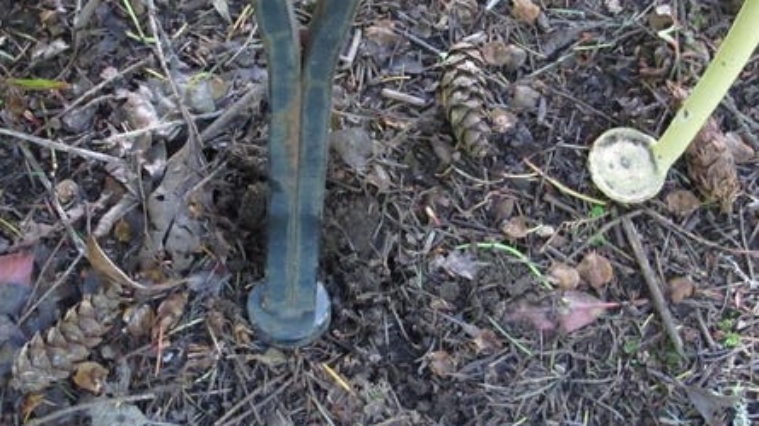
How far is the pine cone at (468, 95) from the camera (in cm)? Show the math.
Opposite edges: (465, 37), (474, 158)
True size ≈ 6.5 cm
Apparent size = √((474 - 465)² + (158 - 37)²) = 121 px
Focal length ≈ 1060 px
Depth = focal length · true size / apparent size = 1060 · 6.5 / 121 = 56.9 cm
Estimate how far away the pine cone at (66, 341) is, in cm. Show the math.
Opposite edges: (10, 384), (121, 300)
True size ≈ 6.5 cm
Apparent size = √((121 - 10)² + (384 - 300)²) = 139 px
Depth = focal length · true size / apparent size = 1060 · 6.5 / 139 = 49.6 cm
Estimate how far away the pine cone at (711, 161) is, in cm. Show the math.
Opposite edges: (709, 120), (729, 212)
True size ≈ 5.1 cm
Apparent size = √((729 - 709)² + (212 - 120)²) = 94 px
Depth = focal length · true size / apparent size = 1060 · 5.1 / 94 = 57.5 cm
